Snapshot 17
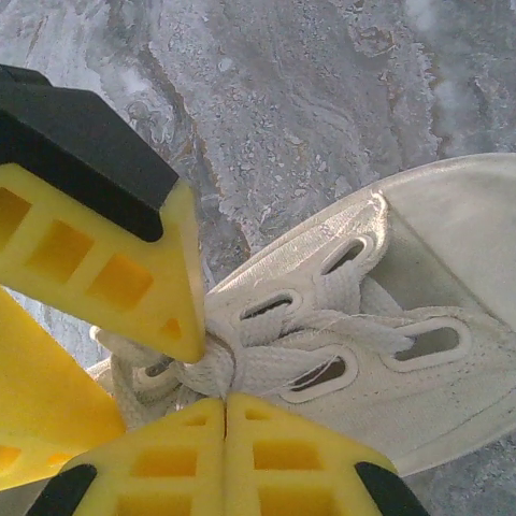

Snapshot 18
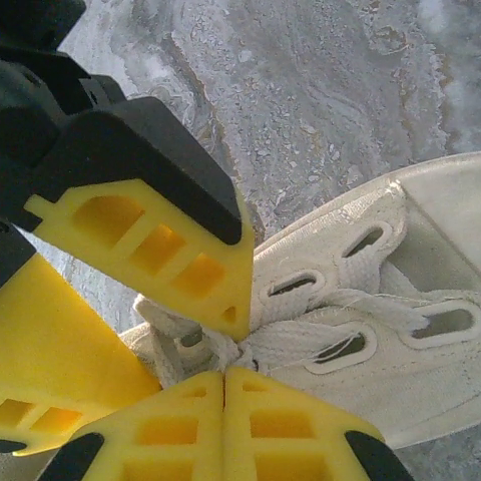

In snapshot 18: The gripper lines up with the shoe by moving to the right.
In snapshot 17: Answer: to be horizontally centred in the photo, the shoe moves left.
